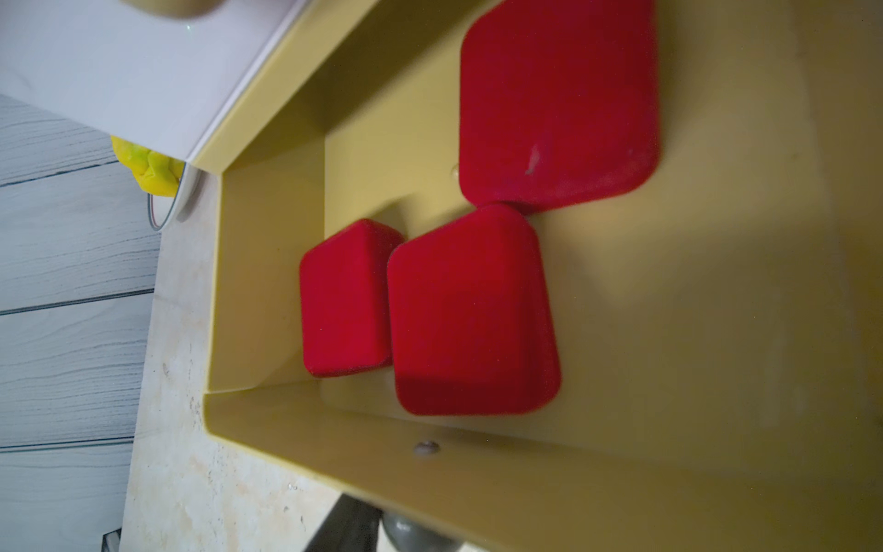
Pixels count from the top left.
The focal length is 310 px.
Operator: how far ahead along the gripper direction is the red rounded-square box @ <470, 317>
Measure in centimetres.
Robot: 1.5 cm
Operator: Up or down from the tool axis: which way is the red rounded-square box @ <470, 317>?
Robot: up
